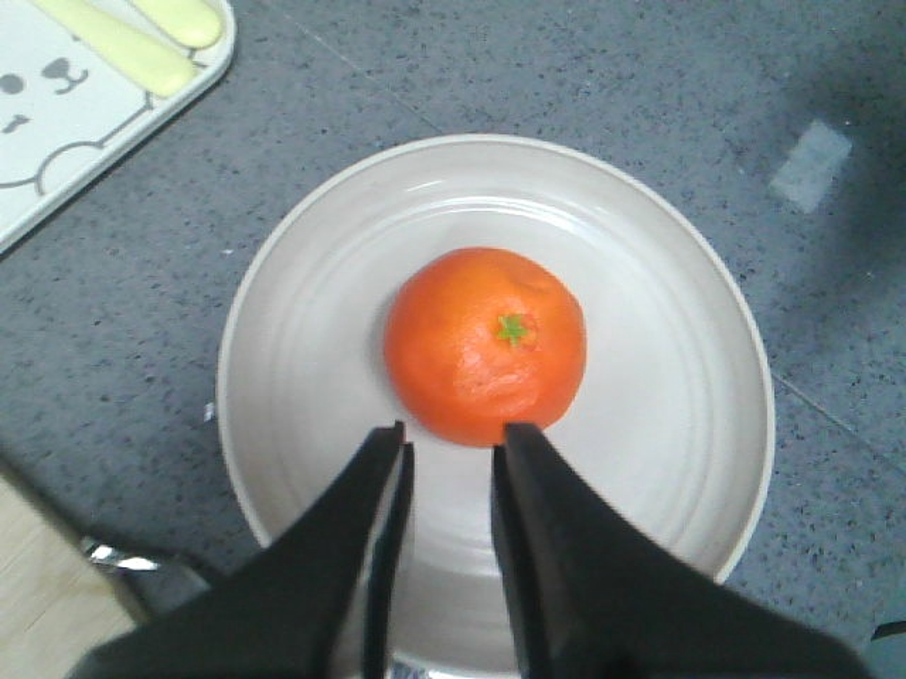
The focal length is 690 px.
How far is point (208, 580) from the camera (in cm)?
23.2
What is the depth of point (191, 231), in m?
0.278
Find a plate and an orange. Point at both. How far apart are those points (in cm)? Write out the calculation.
Plate: at (668, 423), depth ~ 27.4 cm
Orange: at (486, 328), depth ~ 21.7 cm
Gap in the image plane ~ 8.4 cm
Depth gap = 27.4 - 21.7 = 5.7 cm
Total distance = sqrt(gap in the image plane**2 + depth gap**2) = sqrt(8.4**2 + 5.7**2) = 10.2 cm
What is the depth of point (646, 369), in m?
0.283
